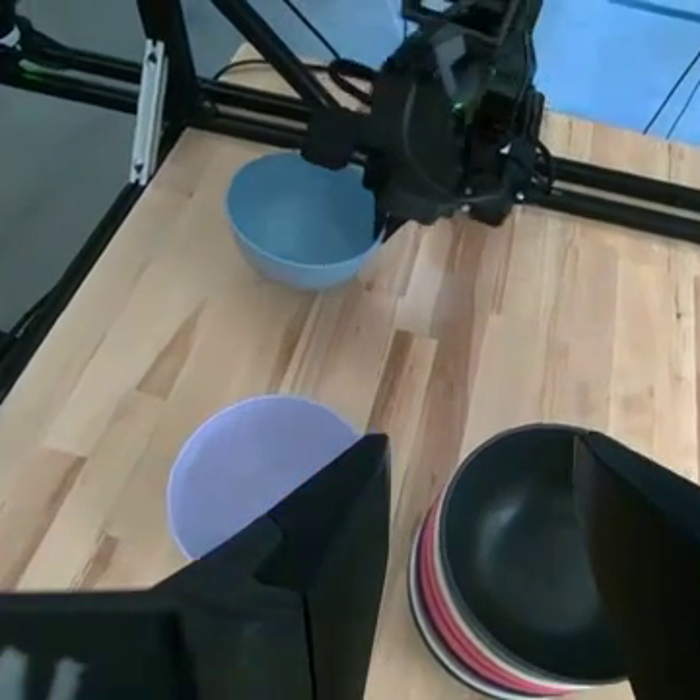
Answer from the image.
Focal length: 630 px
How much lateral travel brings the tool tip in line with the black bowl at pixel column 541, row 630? right: 5.9 centimeters
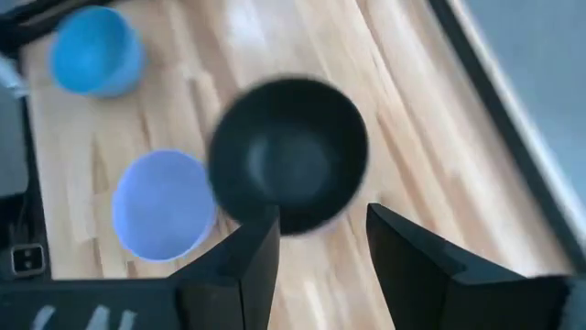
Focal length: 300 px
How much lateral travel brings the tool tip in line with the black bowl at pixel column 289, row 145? left: 2.2 centimeters
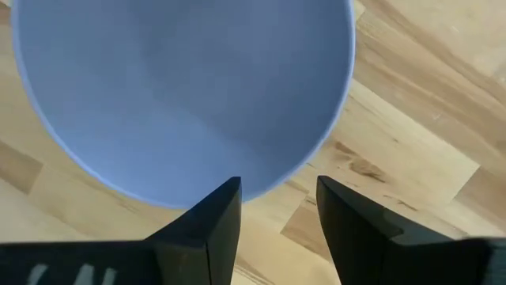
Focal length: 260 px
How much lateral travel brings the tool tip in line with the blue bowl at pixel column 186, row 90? left: 6.0 centimeters
